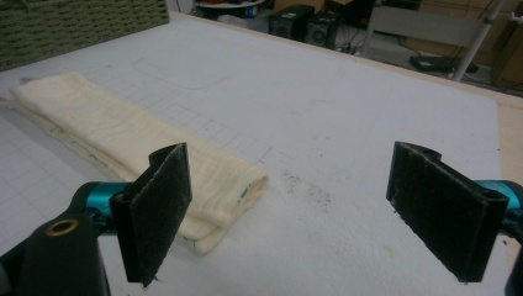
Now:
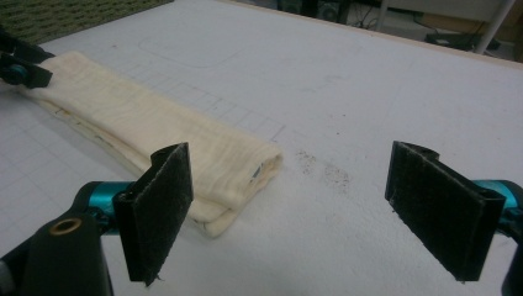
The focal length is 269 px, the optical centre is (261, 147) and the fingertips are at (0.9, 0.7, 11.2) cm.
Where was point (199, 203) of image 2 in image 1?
[190, 221]
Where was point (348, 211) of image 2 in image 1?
[329, 229]
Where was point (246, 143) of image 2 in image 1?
[235, 164]
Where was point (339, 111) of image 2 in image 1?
[323, 134]
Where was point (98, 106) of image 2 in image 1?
[94, 126]
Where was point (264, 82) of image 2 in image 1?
[253, 104]
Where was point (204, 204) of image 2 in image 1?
[194, 222]
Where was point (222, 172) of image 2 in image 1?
[212, 192]
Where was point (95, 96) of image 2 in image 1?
[91, 116]
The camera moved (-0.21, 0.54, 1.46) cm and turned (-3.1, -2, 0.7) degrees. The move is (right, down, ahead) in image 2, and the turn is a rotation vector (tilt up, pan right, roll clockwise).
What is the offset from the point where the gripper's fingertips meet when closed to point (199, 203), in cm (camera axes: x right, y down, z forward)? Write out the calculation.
Same point in image 1: (190, 221)
Lens distortion: small
Without the rotation = (190, 221) rotated by (3.1, 2, -0.7) degrees = (202, 206)
Disparity in x = 202 − 199 = 3 px, too small to triangulate
Depth by eye ≈ 17.6 cm
Right of the camera = (x − centre x) × depth ÷ focal length = (199 − 261) × 17.6 ÷ 269 = -4.1 cm
Down from the camera = (y − centre y) × depth ÷ focal length = (203 − 147) × 17.6 ÷ 269 = 3.7 cm
Offset = (right, down, depth) − fingertips = (-4.1, 3.7, 17.6) − (0.9, 0.7, 11.2) = (-5.0, 3.0, 6.4) cm
Between the fingers? no
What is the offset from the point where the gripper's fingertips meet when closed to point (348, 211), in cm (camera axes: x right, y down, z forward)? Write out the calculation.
Same point in image 1: (329, 229)
Lens distortion: small
Without the rotation = (329, 229) rotated by (3.1, 2, -0.7) degrees = (339, 213)
Disparity in x = 339 − 348 = -9 px, too small to triangulate
Depth by eye ≈ 18.6 cm
Right of the camera = (x − centre x) × depth ÷ focal length = (348 − 261) × 18.6 ÷ 269 = 6.0 cm
Down from the camera = (y − centre y) × depth ÷ focal length = (211 − 147) × 18.6 ÷ 269 = 4.4 cm
Offset = (right, down, depth) − fingertips = (6.0, 4.4, 18.6) − (0.9, 0.7, 11.2) = (5.1, 3.7, 7.4) cm
Between the fingers? no
